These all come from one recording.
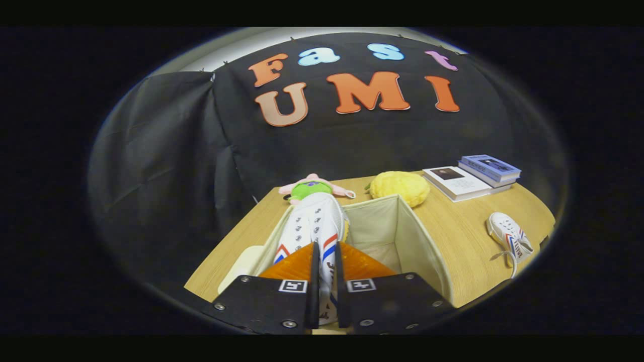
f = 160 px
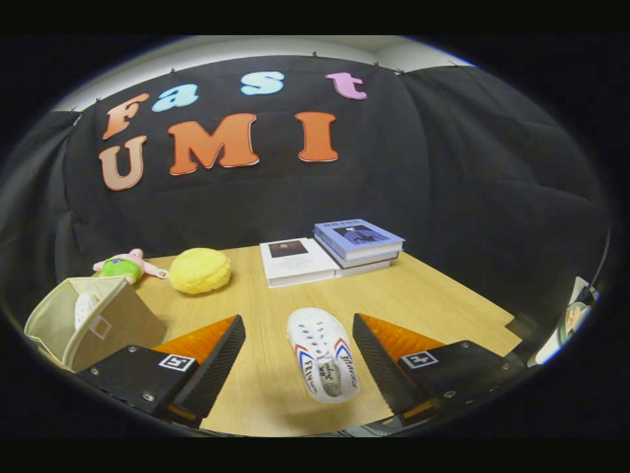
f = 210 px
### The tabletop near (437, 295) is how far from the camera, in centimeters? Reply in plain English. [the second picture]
The estimated depth of the tabletop near (437, 295) from the camera is 39.6 cm.

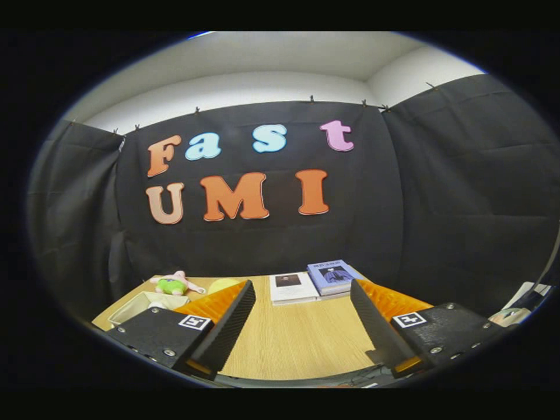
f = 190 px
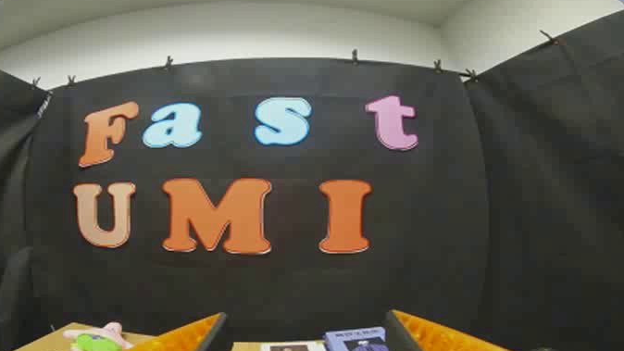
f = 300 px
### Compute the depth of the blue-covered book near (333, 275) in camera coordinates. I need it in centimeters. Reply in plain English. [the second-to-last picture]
The estimated depth of the blue-covered book near (333, 275) from the camera is 66.2 cm.

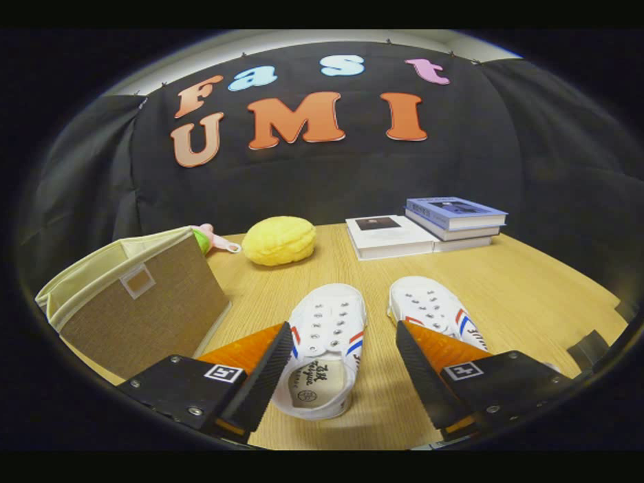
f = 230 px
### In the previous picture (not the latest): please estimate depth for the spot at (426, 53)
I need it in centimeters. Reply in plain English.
Seen from the camera, the spot at (426, 53) lies at a depth of 199.8 cm.

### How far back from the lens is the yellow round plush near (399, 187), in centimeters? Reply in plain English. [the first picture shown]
The camera is separated from the yellow round plush near (399, 187) by 40.4 cm.

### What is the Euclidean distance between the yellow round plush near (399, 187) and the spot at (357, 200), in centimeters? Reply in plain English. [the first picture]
Measured point to point, the yellow round plush near (399, 187) and the spot at (357, 200) are 17.6 cm apart.

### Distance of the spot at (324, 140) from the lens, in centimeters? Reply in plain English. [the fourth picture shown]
Along the camera's viewing axis, the spot at (324, 140) is 106.6 cm out.

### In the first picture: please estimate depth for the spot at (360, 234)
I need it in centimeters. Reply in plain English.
The z-distance from the camera to the spot at (360, 234) is 29.4 cm.

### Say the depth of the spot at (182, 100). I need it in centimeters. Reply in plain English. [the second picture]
From where the picture was taken, the spot at (182, 100) is about 59.9 cm away.

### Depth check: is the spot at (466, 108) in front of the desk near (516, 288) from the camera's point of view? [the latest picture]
no

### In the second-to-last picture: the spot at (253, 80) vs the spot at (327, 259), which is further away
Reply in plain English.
In terms of distance to the camera, between the spot at (253, 80) and the spot at (327, 259) the larger belongs to the spot at (253, 80).

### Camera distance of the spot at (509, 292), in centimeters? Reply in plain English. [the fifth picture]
The camera depth at the spot at (509, 292) is 24.8 cm.

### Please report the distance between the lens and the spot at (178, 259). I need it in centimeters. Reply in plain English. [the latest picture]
Relative to the camera, the spot at (178, 259) sits at a depth of 22.4 cm.

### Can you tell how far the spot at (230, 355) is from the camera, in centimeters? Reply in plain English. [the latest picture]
The estimated depth of the spot at (230, 355) from the camera is 9.8 cm.

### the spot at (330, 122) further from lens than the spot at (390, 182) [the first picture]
yes

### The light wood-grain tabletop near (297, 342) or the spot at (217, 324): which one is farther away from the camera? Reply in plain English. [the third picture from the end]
Given the light wood-grain tabletop near (297, 342) and the spot at (217, 324), the farther one from the lens is the light wood-grain tabletop near (297, 342).

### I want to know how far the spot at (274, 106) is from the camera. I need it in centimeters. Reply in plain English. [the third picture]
The spot at (274, 106) is at a depth of 106.0 cm.

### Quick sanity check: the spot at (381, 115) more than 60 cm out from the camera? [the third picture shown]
yes

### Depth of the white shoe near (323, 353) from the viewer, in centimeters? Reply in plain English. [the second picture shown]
Looking through the camera, the white shoe near (323, 353) is about 22.2 cm away.

